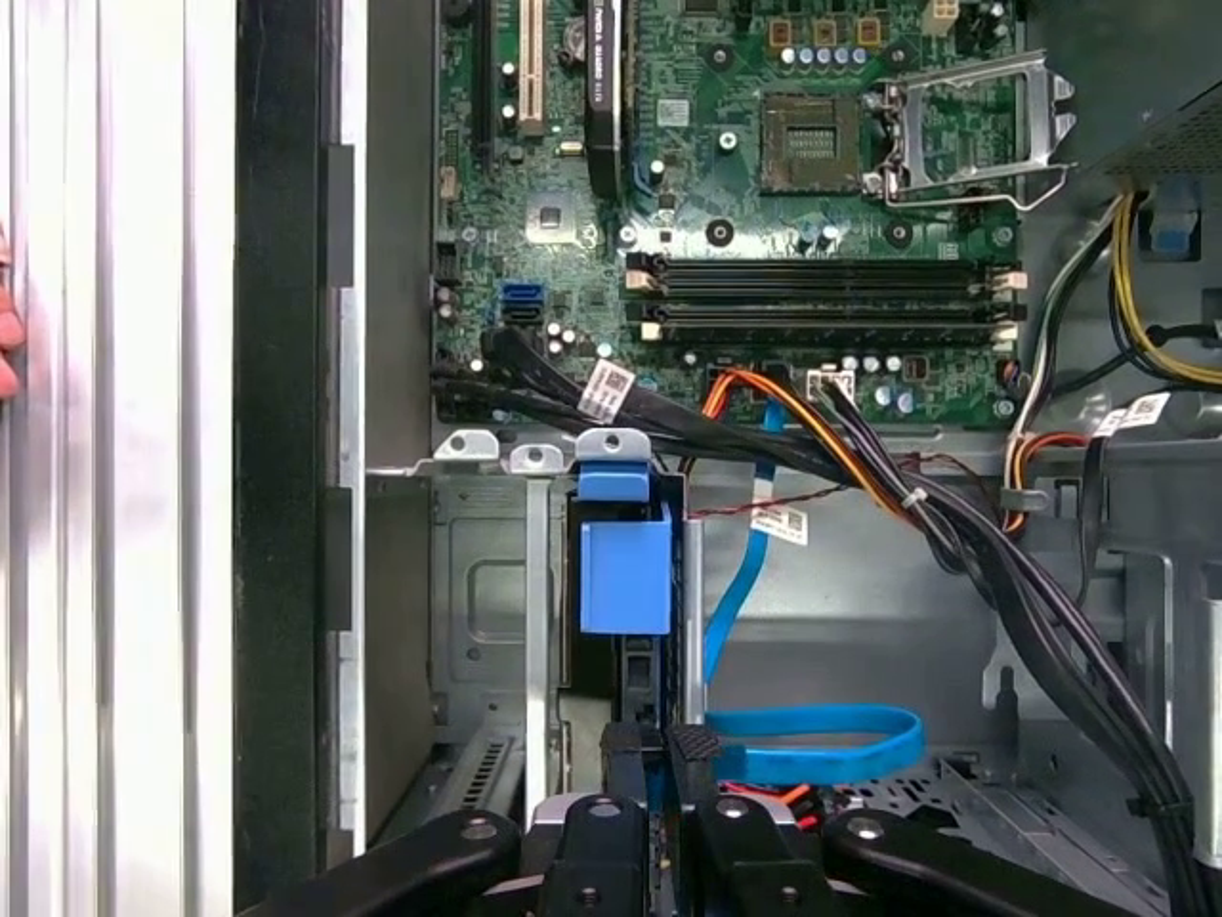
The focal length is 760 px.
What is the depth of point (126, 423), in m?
0.345
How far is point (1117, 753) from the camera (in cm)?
20.6
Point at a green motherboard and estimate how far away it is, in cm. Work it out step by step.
Pixel: (736, 199)
Edge pixels: (438, 202), (1017, 215)
Apparent size = √((1017 − 438)² + (215 − 202)²) = 579 px
True size ≈ 24.5 cm
Distance = focal length × true size / apparent size = 760 × 24.5 / 579 = 32.2 cm
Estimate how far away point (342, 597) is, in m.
0.168
